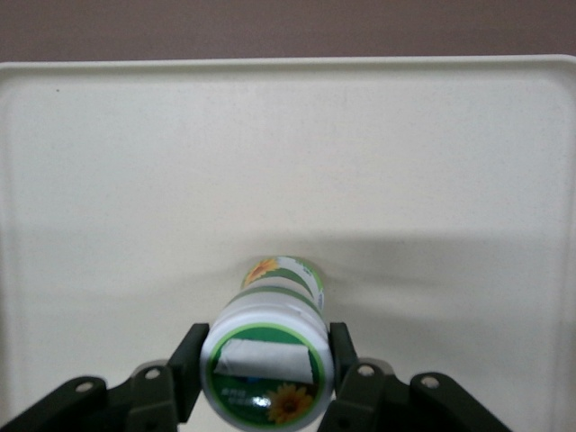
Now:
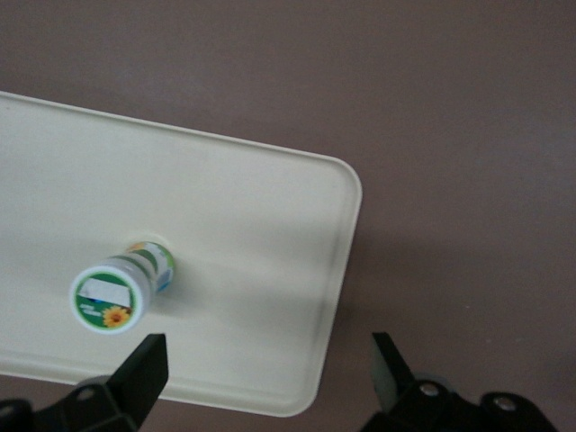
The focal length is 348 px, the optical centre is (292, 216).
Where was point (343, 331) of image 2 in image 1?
out of view
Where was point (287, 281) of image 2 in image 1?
[502, 276]
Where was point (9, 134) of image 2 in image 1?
[63, 127]
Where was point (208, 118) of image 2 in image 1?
[340, 41]
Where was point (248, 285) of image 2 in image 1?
[440, 293]
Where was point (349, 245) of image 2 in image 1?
out of view
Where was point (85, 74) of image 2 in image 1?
[152, 16]
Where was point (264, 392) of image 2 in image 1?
out of view
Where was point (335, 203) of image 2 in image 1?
[566, 135]
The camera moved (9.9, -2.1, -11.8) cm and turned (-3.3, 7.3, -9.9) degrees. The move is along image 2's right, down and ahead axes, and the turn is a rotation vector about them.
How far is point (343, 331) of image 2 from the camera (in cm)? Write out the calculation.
Same point in image 1: out of view, so can't triangulate
Depth ~ 35.7 cm
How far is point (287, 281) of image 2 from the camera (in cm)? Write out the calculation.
Same point in image 1: (502, 276)
Lens distortion: small
Without the rotation = (502, 276) rotated by (3.3, -7.3, 9.9) degrees = (433, 281)
Disparity in x = 433 - 287 = 146 px
Pixels from centre = 433 - 292 = 141 px
Depth = (focal length * move right - pixels from centre * move ahead) / disparity = (348 * 9.9 - 141 * (-11.8)) / 146 = (3445.2 - (-1663.8)) / 146 = 5109 / 146 = 35.0 cm
